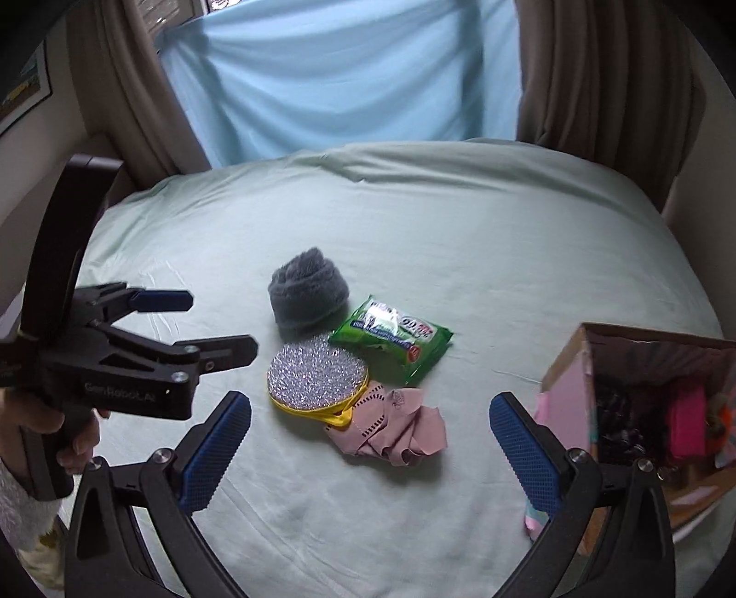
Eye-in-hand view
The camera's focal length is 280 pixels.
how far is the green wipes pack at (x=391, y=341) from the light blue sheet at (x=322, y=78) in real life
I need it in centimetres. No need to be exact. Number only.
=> 88
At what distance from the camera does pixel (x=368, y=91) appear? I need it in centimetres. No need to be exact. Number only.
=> 67
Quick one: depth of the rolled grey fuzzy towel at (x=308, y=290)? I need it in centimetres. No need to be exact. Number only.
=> 29
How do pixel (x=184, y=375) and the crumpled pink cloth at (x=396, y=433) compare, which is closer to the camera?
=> pixel (x=184, y=375)
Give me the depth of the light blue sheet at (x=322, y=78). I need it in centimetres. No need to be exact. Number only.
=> 65
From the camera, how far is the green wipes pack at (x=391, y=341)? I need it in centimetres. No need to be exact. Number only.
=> 25
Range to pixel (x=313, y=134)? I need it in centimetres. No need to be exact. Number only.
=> 82
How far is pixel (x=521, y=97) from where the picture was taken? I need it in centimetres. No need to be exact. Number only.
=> 46
